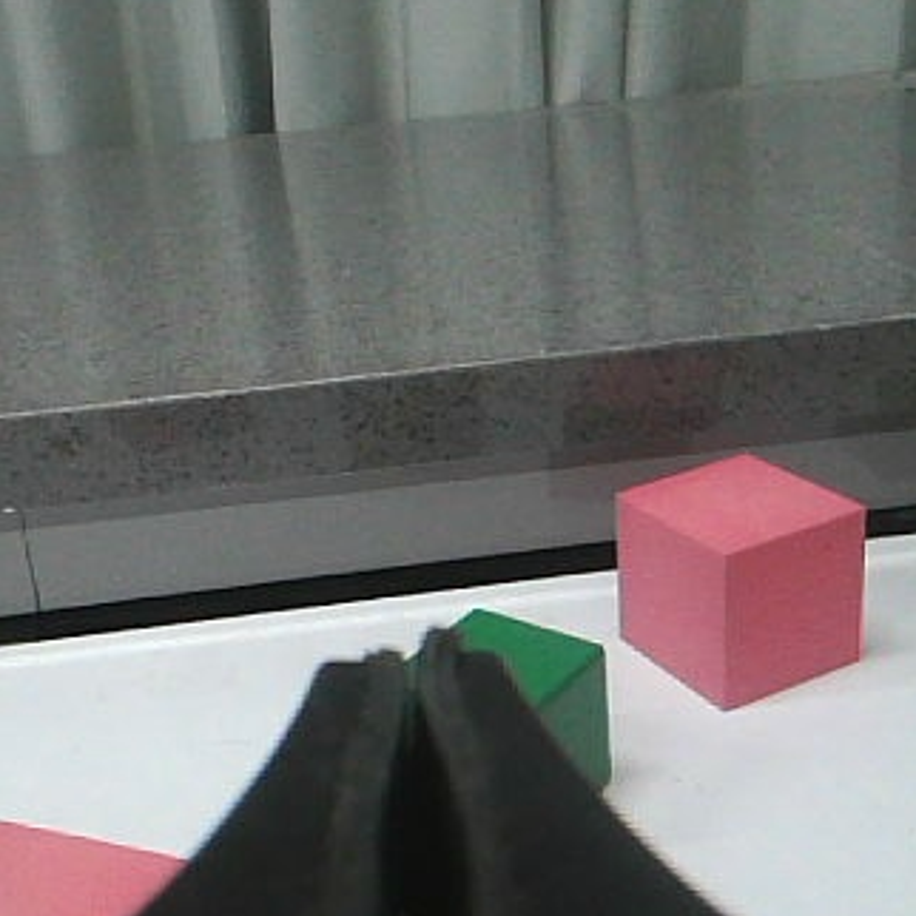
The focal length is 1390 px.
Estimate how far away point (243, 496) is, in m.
0.55
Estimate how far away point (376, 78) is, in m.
1.16
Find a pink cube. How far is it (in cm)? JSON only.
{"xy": [741, 556], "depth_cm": 45.2}
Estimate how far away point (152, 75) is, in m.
1.14
